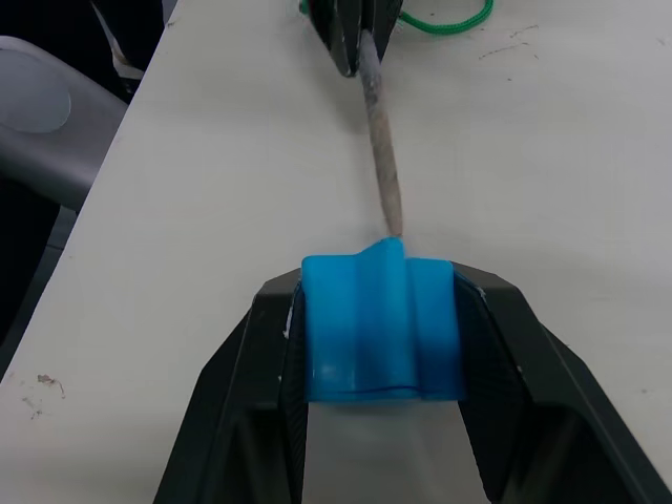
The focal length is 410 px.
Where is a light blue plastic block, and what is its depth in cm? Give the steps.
Pixel: (381, 319)
Edge pixels: (378, 243), (385, 399)
Size in the image = √((385 − 378)² + (399 − 243)²) = 156 px
Actual size ≈ 2.9 cm
Distance = focal length × actual size ÷ size in the image = 410 × 2.9 ÷ 156 = 7.6 cm
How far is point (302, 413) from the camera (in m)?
0.074
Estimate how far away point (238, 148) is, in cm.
11.9
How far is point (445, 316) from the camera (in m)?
0.081
